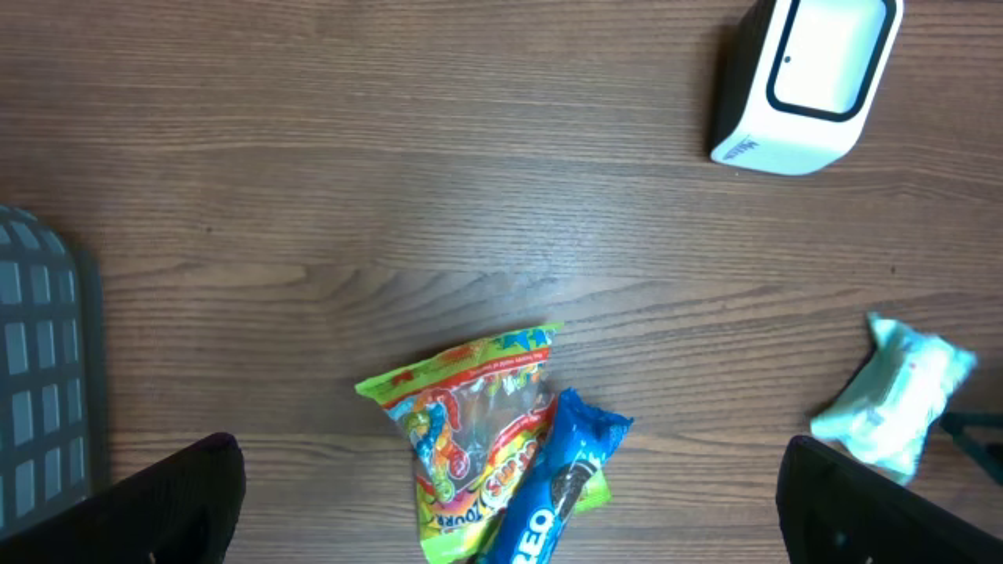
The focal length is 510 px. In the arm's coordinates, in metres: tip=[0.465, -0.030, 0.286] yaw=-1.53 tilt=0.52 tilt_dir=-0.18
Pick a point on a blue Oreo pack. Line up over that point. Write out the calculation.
Blue Oreo pack: pixel (590, 430)
Where the gripper would land: (455, 351)
Offset right in the picture ~ 0.091 m
Offset up in the picture ~ -0.052 m
Picture right, in the arm's axes = (cos(yaw), sin(yaw)) = (cos(-1.53), sin(-1.53)) = (0.041, -0.999)
Picture up, in the arm's axes = (-sin(yaw), cos(yaw)) = (0.999, 0.041)
Move = offset right * picture right + offset up * picture up = 0.091 * (0.041, -0.999) + (-0.052) * (0.999, 0.041) = (-0.048, -0.093) m
Target = tip + move = (0.465, -0.030) + (-0.048, -0.093) = (0.417, -0.123) m
Distance to move = sqrt((-0.048)**2 + (-0.093)**2) = 0.105 m
Lined up before moving (within 0.02 m)? 0.105 >= 0.02, so no
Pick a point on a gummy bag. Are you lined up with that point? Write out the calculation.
Gummy bag: pixel (467, 401)
Where the gripper would land: (455, 351)
Offset right in the picture ~ 0.008 m
Offset up in the picture ~ -0.031 m
Picture right, in the arm's axes = (cos(yaw), sin(yaw)) = (cos(-1.53), sin(-1.53)) = (0.041, -0.999)
Picture up, in the arm's axes = (-sin(yaw), cos(yaw)) = (0.999, 0.041)
Move = offset right * picture right + offset up * picture up = 0.008 * (0.041, -0.999) + (-0.031) * (0.999, 0.041) = (-0.031, -0.009) m
Target = tip + move = (0.465, -0.030) + (-0.031, -0.009) = (0.434, -0.039) m
Distance to move = sqrt((-0.031)**2 + (-0.009)**2) = 0.032 m
Lined up (within 0.02 m)? 0.032 >= 0.02, so no
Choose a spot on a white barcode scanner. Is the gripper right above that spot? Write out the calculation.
White barcode scanner: pixel (812, 44)
Where the gripper would land: (455, 351)
Offset right in the picture ~ 0.234 m
Offset up in the picture ~ 0.209 m
Picture right, in the arm's axes = (cos(yaw), sin(yaw)) = (cos(-1.53), sin(-1.53)) = (0.041, -0.999)
Picture up, in the arm's axes = (-sin(yaw), cos(yaw)) = (0.999, 0.041)
Move = offset right * picture right + offset up * picture up = 0.234 * (0.041, -0.999) + 0.209 * (0.999, 0.041) = (0.218, -0.225) m
Target = tip + move = (0.465, -0.030) + (0.218, -0.225) = (0.683, -0.255) m
Distance to move = sqrt(0.218**2 + (-0.225)**2) = 0.313 m
Lined up (within 0.02 m)? 0.313 >= 0.02, so no
